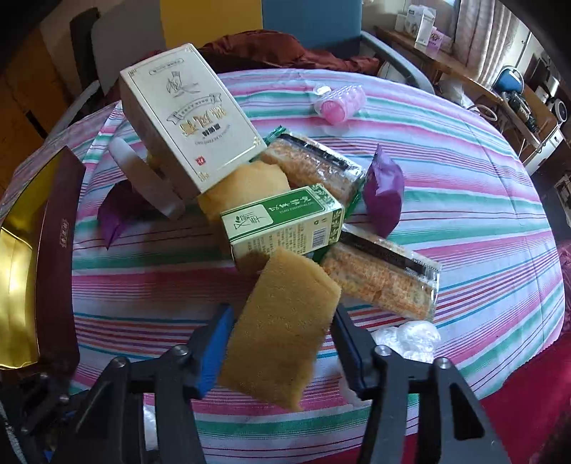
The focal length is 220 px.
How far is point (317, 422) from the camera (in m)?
0.12
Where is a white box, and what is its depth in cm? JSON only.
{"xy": [181, 110], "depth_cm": 9.4}
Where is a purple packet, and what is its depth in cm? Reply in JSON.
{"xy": [383, 190], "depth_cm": 13.8}
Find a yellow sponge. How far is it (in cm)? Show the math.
Position in the image: (282, 326)
Edges: (242, 313), (322, 343)
Size in pixels = √((322 - 242)² + (343 - 313)²) = 85 px
Physical size ≈ 4.1 cm
Distance = focal length × physical size / size in pixels = 220 × 4.1 / 85 = 10.6 cm
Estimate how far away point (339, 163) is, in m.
0.18
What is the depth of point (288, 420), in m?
0.12
